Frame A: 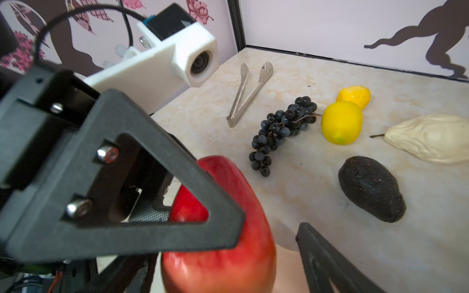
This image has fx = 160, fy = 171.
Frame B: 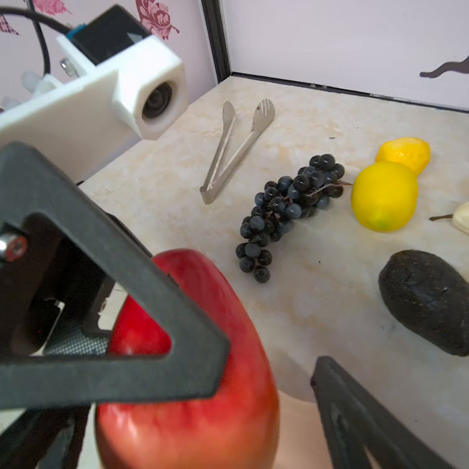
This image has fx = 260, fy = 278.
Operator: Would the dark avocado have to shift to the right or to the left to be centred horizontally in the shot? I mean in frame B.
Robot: Left
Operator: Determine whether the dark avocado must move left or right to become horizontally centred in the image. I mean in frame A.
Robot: Left
